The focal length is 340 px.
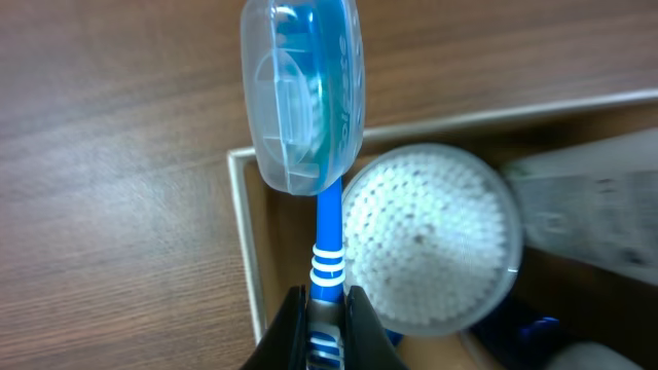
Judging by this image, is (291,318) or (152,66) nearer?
(291,318)

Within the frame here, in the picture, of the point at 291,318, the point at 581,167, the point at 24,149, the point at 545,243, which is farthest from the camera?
the point at 24,149

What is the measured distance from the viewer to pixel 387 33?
0.738ft

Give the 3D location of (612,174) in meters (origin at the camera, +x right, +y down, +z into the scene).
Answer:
(0.098, -0.004, 0.115)

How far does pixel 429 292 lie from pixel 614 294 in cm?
15.9

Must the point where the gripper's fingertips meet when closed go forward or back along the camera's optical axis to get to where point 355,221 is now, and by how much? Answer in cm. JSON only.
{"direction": "forward", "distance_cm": 4.6}

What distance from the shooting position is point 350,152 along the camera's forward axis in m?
0.091

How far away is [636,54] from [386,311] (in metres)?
0.254

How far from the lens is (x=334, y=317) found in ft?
0.282

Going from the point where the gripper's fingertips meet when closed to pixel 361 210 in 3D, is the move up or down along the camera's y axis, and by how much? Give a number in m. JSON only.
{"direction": "up", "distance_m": 0.023}

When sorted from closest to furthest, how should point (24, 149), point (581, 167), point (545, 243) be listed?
point (581, 167) < point (545, 243) < point (24, 149)

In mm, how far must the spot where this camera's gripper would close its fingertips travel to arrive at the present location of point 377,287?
53

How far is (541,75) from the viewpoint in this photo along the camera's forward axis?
0.228 metres

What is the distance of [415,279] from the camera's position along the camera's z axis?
143 millimetres

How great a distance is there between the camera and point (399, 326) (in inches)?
5.63

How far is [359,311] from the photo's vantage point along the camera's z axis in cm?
7.6

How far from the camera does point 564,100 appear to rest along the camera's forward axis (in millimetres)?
228

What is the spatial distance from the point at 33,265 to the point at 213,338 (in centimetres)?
12.7

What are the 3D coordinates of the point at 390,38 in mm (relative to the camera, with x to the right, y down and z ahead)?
(41, -100, 225)

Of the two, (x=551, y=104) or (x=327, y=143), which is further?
(x=551, y=104)

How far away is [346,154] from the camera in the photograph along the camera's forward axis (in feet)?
0.297

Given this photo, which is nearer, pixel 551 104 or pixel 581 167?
pixel 581 167

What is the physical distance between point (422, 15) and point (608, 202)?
168mm

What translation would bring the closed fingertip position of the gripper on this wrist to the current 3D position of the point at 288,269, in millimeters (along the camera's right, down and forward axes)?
(-27, 21, 124)

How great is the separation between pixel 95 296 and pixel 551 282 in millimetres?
306

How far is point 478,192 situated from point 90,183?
23.4 centimetres

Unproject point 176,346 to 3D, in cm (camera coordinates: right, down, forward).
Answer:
(-10.2, 10.7, 22.0)
